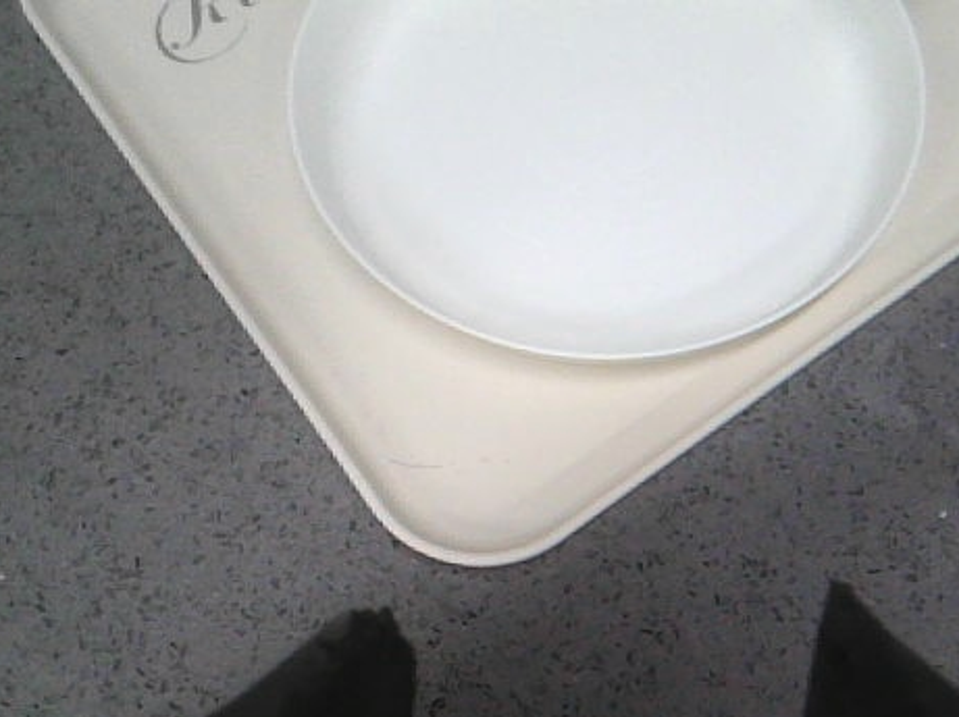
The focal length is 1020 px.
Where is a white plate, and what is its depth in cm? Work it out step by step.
Location: (583, 177)
Edges: (306, 179), (908, 179)
Span in the image = 908 − 306 = 602 px
Physical span ≈ 17.2 cm
Distance = focal length × physical span / span in the image = 1020 × 17.2 / 602 = 29.1 cm
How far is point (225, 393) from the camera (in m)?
0.286
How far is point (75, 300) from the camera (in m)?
0.297
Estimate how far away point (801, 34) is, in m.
0.327
